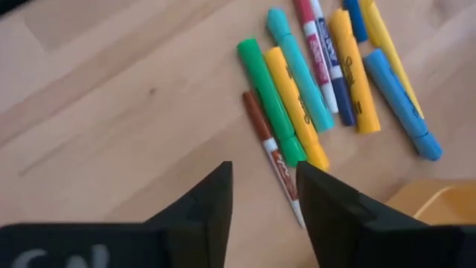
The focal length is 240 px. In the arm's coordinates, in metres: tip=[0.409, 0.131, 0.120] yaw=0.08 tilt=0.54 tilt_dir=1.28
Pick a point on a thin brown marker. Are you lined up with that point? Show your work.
Thin brown marker: pixel (269, 152)
Where the gripper would land: (222, 170)
Offset right in the picture ≈ 0.040 m
Offset up in the picture ≈ 0.017 m
Picture right, in the arm's axes = (cos(yaw), sin(yaw)) = (cos(0.08), sin(0.08)) = (0.997, 0.080)
Picture up, in the arm's axes = (-sin(yaw), cos(yaw)) = (-0.080, 0.997)
Move = offset right × picture right + offset up × picture up = 0.040 × (0.997, 0.080) + 0.017 × (-0.080, 0.997) = (0.039, 0.020) m
New position = tip + move = (0.409, 0.131) + (0.039, 0.020) = (0.448, 0.151) m
Distance to move = √(0.039² + 0.020²) = 0.044 m
Lined up (within 0.02 m)? 0.044 ≥ 0.02, so no
